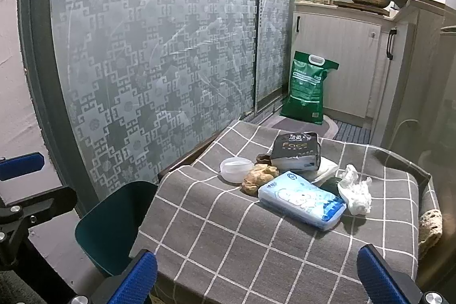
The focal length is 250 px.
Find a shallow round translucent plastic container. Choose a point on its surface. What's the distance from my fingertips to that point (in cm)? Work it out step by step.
Where the fingertips would meet: at (258, 244), depth ≈ 12.9 cm
Shallow round translucent plastic container: at (235, 169), depth ≈ 27.7 cm
Ahead = object depth - fingertip depth = 27.7 - 12.9 = 14.8 cm
Right of the fingertips ≈ -2.4 cm
Down from the fingertips ≈ -4.5 cm
Total distance = √(ahead² + right² + down²) = √(14.8² + (-2.4)² + (-4.5)²) = 15.7 cm
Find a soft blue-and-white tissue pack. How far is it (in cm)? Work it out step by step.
Location: (300, 199)
Edge pixels: (267, 183), (341, 217)
Size in the image = √((341 - 267)² + (217 - 183)²) = 81 px
Real size ≈ 7.7 cm
Depth = focal length × real size / size in the image = 250 × 7.7 / 81 = 23.8 cm
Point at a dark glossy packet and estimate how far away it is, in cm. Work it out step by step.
Location: (295, 148)
Edge pixels: (270, 153), (320, 150)
Size in the image = √((320 - 270)² + (153 - 150)²) = 50 px
Real size ≈ 5.8 cm
Depth = focal length × real size / size in the image = 250 × 5.8 / 50 = 29.0 cm
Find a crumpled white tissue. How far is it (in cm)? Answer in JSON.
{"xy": [355, 188], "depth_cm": 24.5}
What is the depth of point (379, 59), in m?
1.182
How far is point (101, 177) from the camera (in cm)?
54.6
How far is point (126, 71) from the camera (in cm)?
51.2
